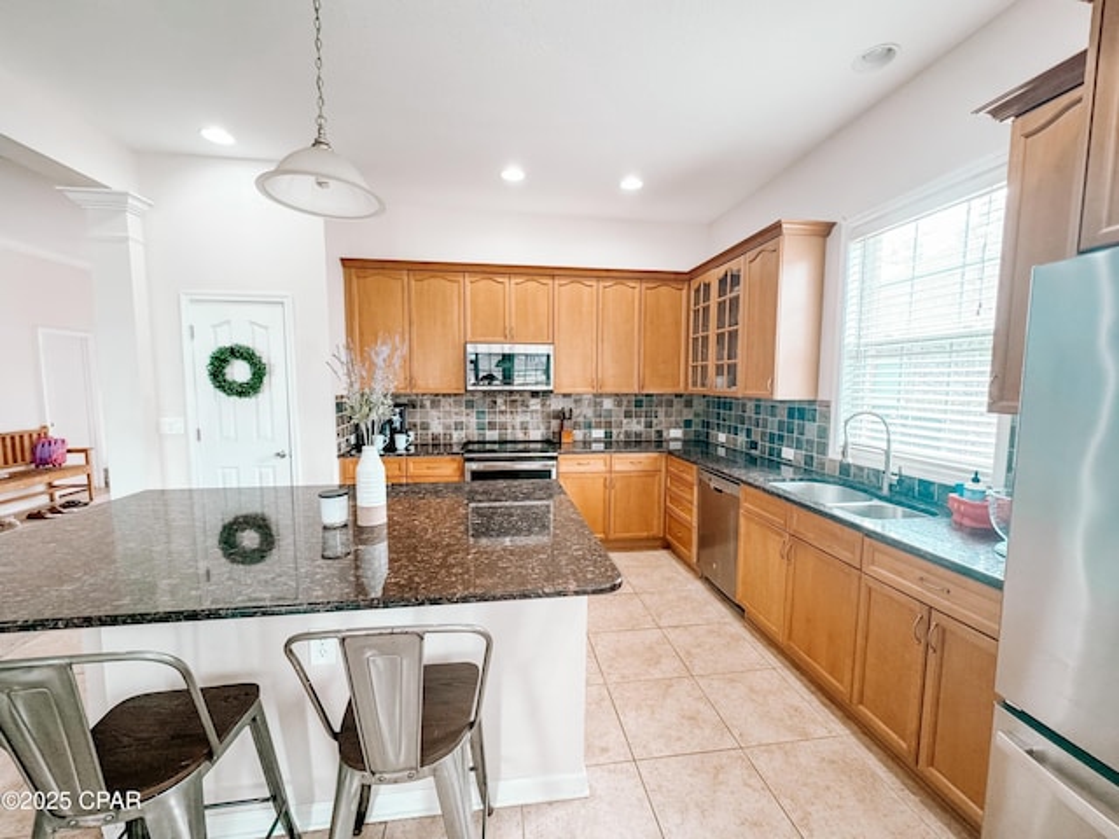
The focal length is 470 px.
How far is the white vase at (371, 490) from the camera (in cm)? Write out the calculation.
Endpoints: (371, 445), (371, 527)
Physical span ≈ 30.3 cm
Span in pixels = 527 - 445 = 82 px
Depth = focal length × physical span / span in pixels = 470 × 30.3 / 82 = 173.7 cm
